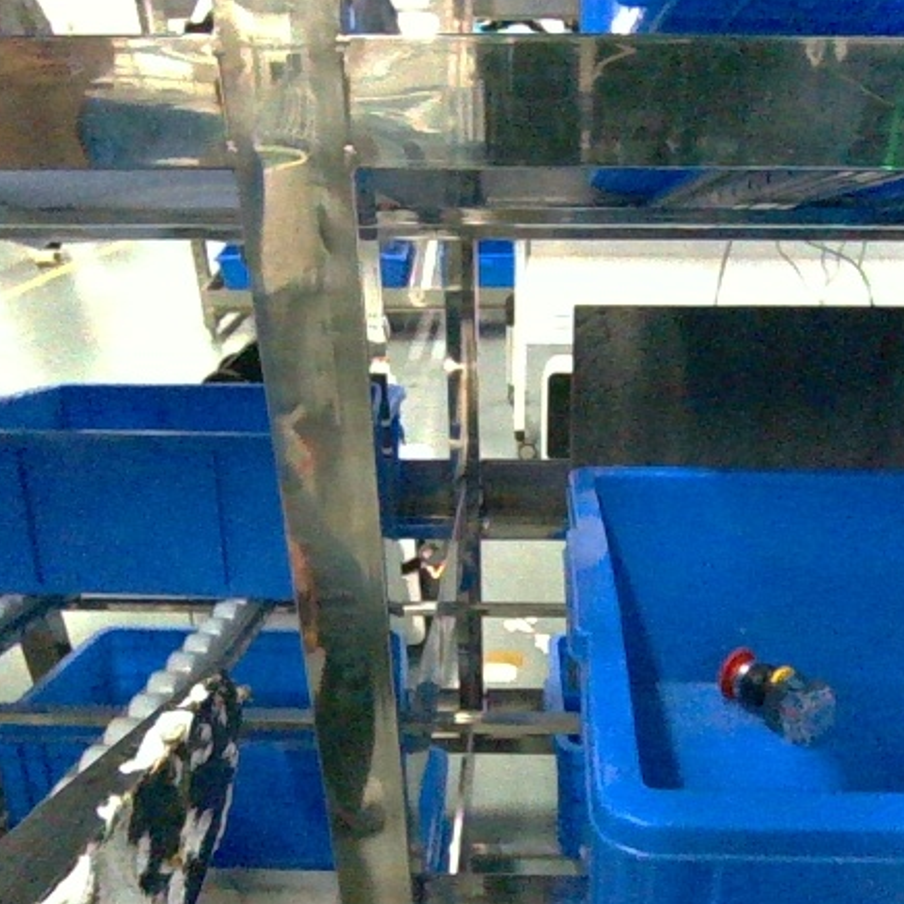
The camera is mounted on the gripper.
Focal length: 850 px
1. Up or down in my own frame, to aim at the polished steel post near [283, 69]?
up
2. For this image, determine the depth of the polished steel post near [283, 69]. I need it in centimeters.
23.5
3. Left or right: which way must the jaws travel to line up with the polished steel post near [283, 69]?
left
